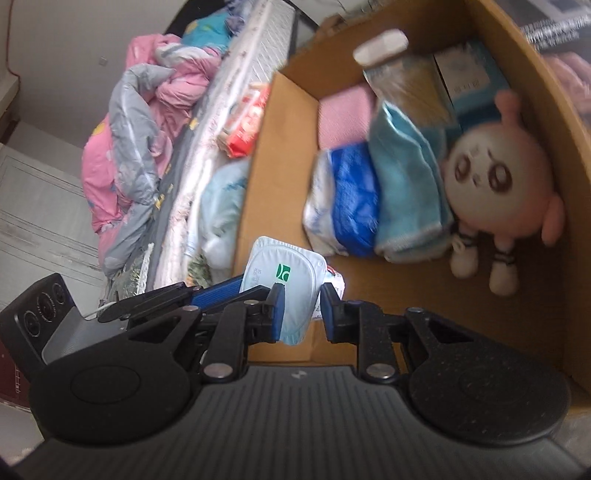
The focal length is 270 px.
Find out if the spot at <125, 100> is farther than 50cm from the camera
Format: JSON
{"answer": true}
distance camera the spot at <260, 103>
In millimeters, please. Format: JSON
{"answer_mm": 568}
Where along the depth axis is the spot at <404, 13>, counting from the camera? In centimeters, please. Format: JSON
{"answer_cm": 24.1}
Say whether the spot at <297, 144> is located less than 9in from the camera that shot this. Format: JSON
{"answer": false}
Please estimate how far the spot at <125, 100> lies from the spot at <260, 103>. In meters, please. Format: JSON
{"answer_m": 0.707}
